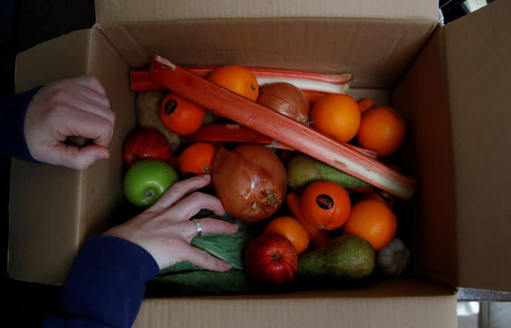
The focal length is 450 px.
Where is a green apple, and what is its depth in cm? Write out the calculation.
Location: (148, 181)
Opposite edges: (126, 196), (171, 166)
Size in the image = √((171 - 126)² + (196 - 166)²) = 54 px
Real size ≈ 7.2 cm
Depth = focal length · real size / size in the image = 450 · 7.2 / 54 = 60.0 cm
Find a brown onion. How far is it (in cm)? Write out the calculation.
Location: (249, 182)
Opposite edges: (221, 147), (271, 214)
Size in the image = √((271 - 221)² + (214 - 147)²) = 84 px
Real size ≈ 11.0 cm
Depth = focal length · real size / size in the image = 450 · 11.0 / 84 = 58.9 cm
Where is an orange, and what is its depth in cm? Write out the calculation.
Location: (372, 223)
Opposite edges: (350, 212), (395, 234)
Size in the image = √((395 - 350)² + (234 - 212)²) = 50 px
Real size ≈ 6.6 cm
Depth = focal length · real size / size in the image = 450 · 6.6 / 50 = 59.4 cm
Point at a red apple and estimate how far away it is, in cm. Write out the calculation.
Location: (271, 260)
Opposite edges: (244, 251), (296, 268)
Size in the image = √((296 - 244)² + (268 - 251)²) = 55 px
Real size ≈ 6.8 cm
Depth = focal length · real size / size in the image = 450 · 6.8 / 55 = 55.6 cm
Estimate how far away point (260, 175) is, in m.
0.584
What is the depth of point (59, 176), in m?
0.536
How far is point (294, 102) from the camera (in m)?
0.648
